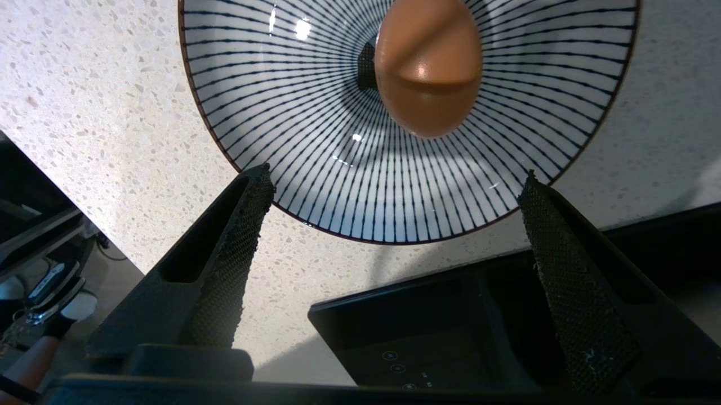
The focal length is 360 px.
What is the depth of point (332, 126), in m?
0.189
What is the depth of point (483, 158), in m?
0.189
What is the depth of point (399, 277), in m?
0.257
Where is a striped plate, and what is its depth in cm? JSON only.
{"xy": [271, 101], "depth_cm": 18.2}
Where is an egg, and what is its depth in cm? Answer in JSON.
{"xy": [428, 67], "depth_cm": 13.4}
